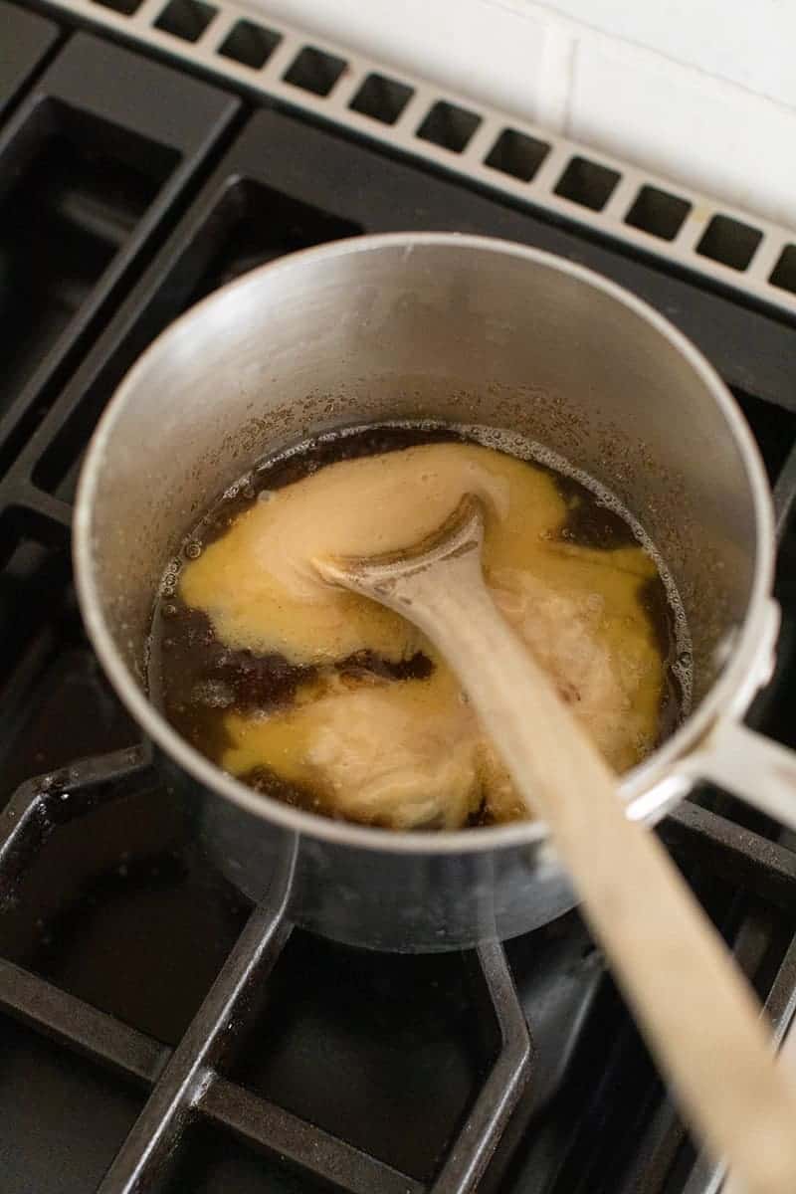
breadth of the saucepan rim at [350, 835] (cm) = 16.3
